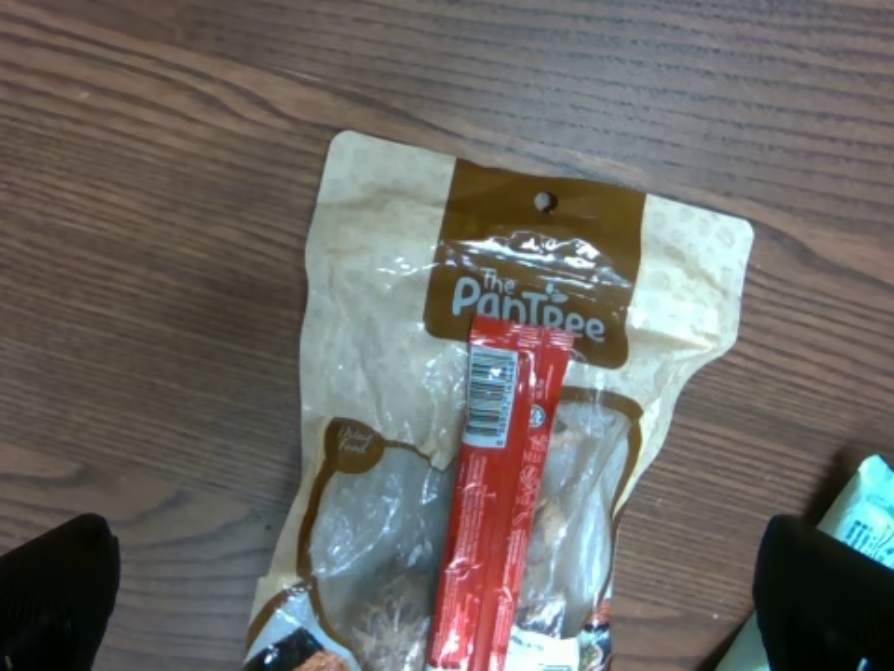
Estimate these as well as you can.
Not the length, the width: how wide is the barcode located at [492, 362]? Approx. 1.5 cm
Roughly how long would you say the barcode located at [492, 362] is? Approx. 3.2 cm
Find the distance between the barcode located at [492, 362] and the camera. Approx. 19.6 cm
